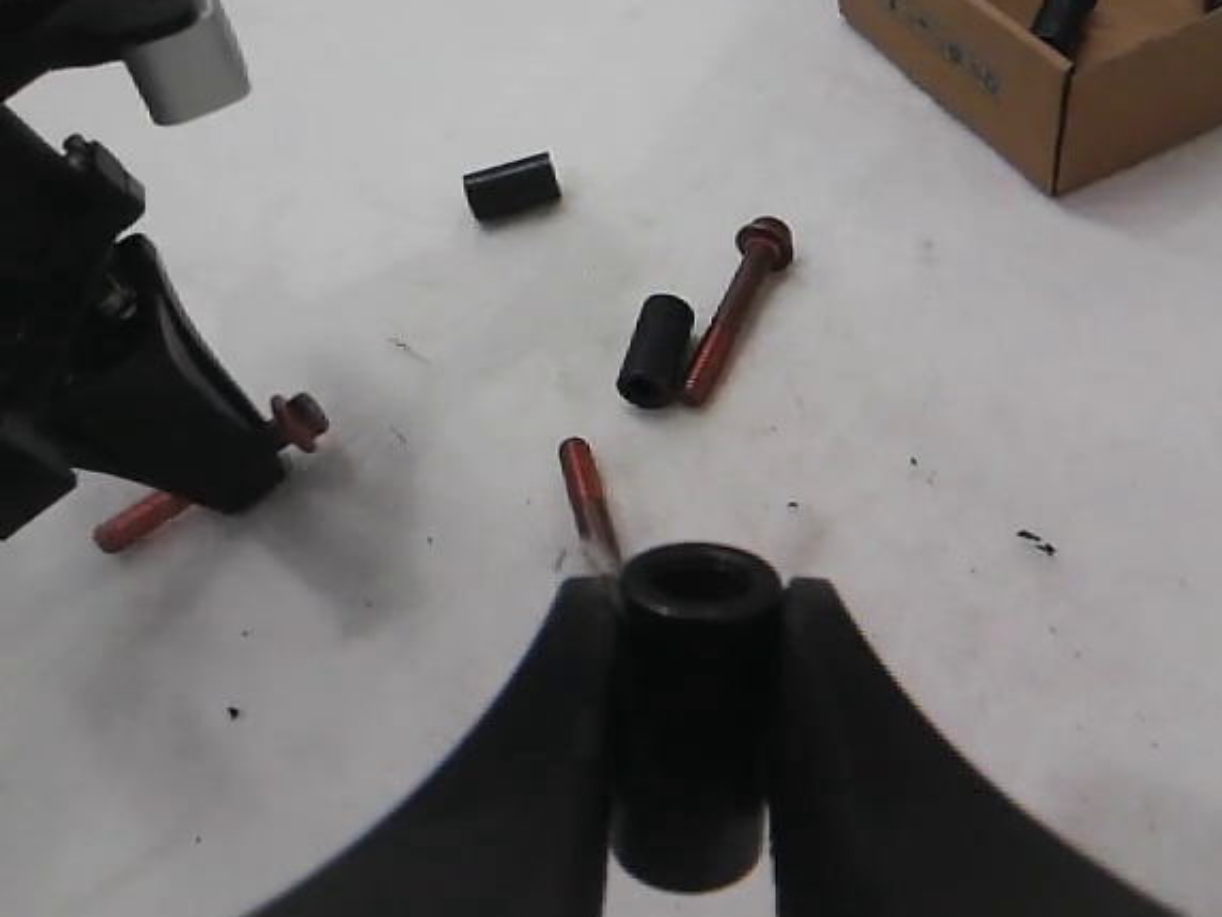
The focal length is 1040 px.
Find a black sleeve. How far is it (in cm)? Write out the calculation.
Pixel: (697, 729)
Opposite edges: (684, 892), (704, 543)
Apparent size = √((704 − 684)² + (892 − 543)²) = 350 px
Actual size ≈ 3.7 cm
Depth = focal length × actual size / apparent size = 1040 × 3.7 / 350 = 11.0 cm
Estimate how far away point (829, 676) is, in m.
0.093
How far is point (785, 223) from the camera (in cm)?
37.1
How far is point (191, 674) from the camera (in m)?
0.283
